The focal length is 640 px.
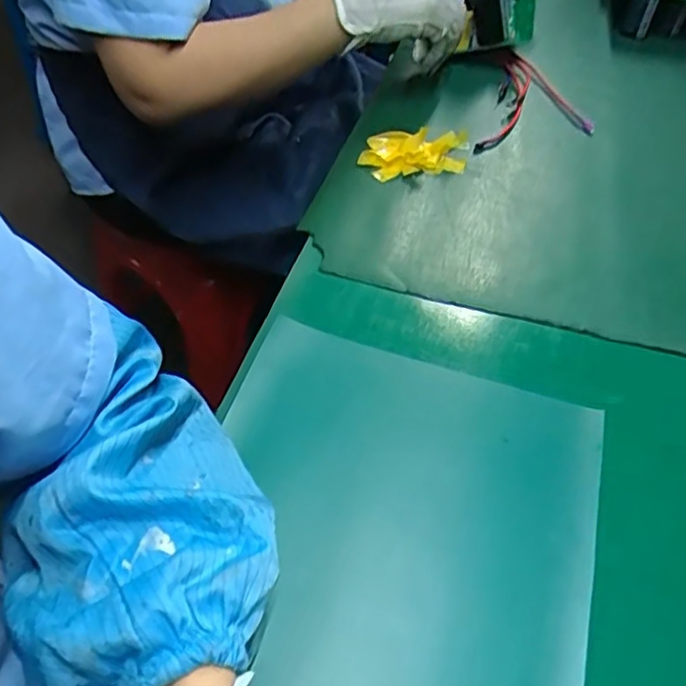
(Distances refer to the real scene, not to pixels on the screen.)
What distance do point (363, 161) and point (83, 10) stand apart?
0.895 feet

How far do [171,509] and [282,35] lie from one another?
0.557 metres

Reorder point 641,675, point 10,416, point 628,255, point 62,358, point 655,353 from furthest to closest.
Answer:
point 628,255
point 655,353
point 641,675
point 62,358
point 10,416

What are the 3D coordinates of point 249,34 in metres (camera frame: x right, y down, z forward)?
(-0.102, -0.339, 0.704)

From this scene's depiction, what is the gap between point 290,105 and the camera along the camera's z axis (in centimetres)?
80.7

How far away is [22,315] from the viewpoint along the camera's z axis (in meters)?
0.267

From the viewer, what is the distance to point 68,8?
559mm

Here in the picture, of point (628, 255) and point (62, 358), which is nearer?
point (62, 358)

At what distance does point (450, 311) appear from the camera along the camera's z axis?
1.564 feet

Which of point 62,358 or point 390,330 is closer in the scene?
point 62,358

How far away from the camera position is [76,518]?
28.6 cm

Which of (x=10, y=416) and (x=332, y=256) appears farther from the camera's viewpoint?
(x=332, y=256)

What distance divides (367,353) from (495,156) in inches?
11.39

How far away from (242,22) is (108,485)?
22.53 inches

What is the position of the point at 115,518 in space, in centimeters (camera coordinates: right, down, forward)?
(-10.4, 8.0, 29.2)

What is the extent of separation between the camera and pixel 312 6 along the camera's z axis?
62.7 cm

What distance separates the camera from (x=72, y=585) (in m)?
0.288

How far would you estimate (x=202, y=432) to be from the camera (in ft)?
1.188

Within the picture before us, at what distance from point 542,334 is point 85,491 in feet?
1.085

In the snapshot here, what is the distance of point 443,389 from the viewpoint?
431mm

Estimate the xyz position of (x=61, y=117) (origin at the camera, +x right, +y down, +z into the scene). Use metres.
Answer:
(-0.339, -0.271, 0.772)

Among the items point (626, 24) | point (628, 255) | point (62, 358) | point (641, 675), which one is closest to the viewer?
point (62, 358)

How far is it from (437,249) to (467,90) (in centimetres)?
26.6
